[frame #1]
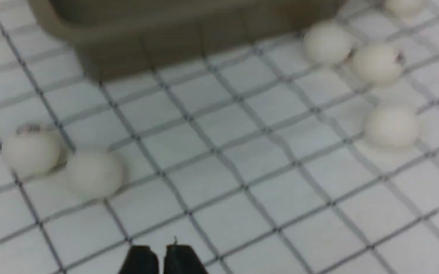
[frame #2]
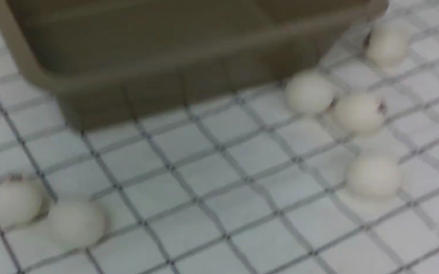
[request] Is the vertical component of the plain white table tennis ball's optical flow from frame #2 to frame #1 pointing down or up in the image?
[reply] Up
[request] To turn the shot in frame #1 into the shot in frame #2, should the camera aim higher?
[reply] Yes
